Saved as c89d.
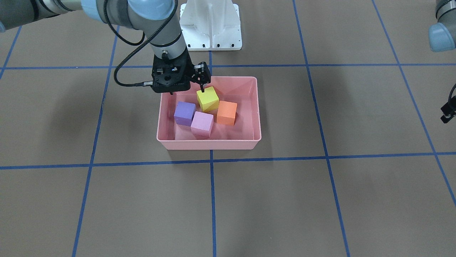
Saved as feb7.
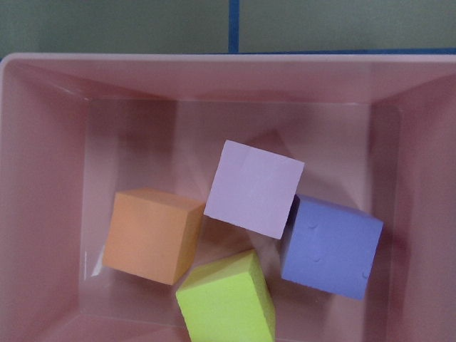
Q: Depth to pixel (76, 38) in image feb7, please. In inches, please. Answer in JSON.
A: {"answer_in": 13.5}
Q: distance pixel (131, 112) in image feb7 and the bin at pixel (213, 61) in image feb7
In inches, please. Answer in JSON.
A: {"answer_in": 5.9}
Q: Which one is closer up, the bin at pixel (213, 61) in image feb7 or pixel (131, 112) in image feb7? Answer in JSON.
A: {"answer": "bin at pixel (213, 61) in image feb7"}
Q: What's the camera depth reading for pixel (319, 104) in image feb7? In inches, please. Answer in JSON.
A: {"answer_in": 12.0}
